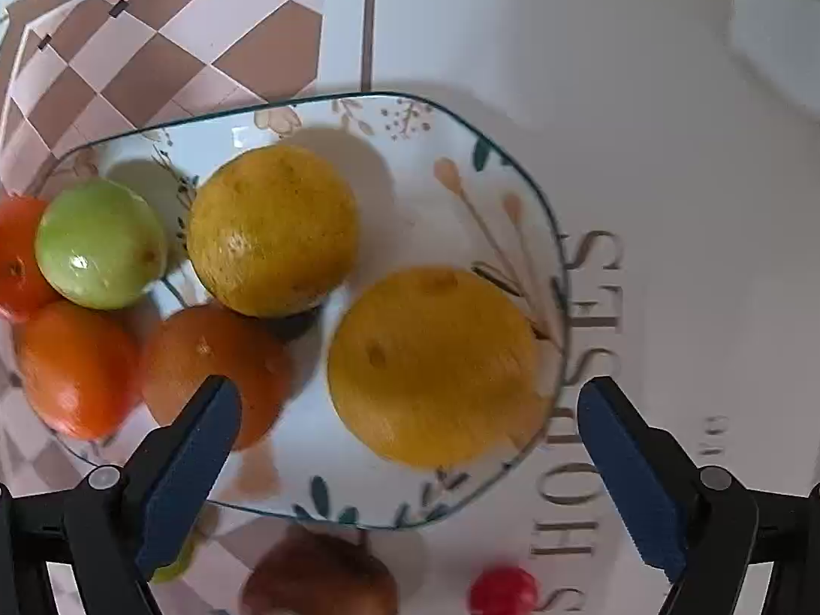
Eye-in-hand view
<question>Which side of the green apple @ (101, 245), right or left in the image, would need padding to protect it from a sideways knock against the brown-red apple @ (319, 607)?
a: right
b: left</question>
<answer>a</answer>
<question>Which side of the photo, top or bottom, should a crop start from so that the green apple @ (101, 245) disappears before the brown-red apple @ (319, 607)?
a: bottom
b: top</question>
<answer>b</answer>
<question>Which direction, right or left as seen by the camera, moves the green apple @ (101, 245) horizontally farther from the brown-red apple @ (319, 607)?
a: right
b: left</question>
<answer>b</answer>
